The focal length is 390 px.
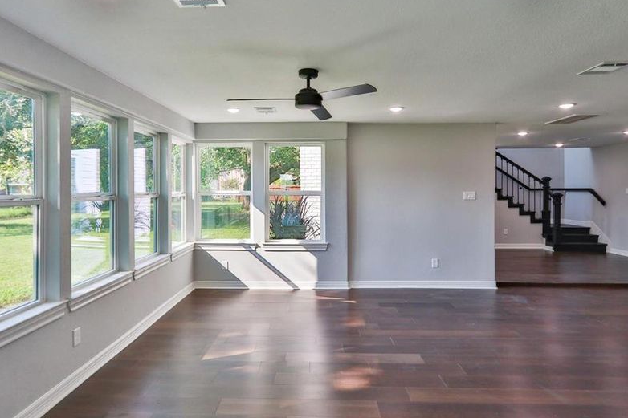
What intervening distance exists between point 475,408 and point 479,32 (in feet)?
7.86

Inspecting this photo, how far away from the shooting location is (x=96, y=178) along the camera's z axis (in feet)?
11.0

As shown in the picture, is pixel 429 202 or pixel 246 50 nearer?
pixel 246 50

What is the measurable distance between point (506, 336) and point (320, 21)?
3.40 meters

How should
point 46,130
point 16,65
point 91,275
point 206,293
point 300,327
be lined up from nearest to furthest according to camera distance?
point 16,65 → point 46,130 → point 91,275 → point 300,327 → point 206,293

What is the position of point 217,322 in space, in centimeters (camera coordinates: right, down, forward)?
(-105, 122, 425)

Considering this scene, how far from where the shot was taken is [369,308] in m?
4.80

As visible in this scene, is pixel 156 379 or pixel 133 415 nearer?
pixel 133 415

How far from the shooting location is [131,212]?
12.2 ft

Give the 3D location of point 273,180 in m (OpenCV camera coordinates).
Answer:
(-0.61, -0.42, 5.78)

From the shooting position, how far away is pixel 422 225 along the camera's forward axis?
5769 mm

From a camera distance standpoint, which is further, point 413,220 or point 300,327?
point 413,220

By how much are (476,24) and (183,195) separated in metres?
4.32

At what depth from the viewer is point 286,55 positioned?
2.75 meters

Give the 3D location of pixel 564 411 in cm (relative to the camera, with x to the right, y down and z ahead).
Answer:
(160, 130, 264)

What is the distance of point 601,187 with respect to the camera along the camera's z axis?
29.5 ft

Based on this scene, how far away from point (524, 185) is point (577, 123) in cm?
451

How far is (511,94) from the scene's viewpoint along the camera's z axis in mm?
3984

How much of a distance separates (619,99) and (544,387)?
3.18 metres

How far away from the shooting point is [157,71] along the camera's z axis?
3099 mm

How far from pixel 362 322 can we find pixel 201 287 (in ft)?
8.48

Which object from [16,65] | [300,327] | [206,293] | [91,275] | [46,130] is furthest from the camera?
[206,293]

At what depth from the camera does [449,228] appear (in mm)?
5769
